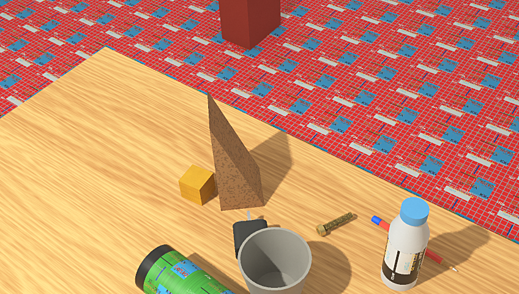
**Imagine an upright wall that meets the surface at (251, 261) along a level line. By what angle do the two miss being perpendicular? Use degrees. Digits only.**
80

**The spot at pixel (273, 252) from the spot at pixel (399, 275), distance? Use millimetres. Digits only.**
152

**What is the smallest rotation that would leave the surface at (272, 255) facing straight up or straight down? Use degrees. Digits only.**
80

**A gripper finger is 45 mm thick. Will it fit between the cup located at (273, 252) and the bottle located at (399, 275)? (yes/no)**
yes

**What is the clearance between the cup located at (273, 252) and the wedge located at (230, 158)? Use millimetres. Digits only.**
95

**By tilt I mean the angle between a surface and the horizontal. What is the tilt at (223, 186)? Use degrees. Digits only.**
90

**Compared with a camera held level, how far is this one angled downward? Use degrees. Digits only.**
46

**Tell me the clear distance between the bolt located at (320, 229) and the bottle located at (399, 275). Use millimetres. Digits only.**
75

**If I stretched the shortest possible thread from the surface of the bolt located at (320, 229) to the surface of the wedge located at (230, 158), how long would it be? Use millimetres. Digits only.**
80

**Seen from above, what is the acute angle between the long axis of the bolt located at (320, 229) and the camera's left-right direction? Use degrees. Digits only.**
29

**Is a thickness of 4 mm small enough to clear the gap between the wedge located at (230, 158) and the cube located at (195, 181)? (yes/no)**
yes

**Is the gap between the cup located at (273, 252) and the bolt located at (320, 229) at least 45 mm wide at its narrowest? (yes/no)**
yes

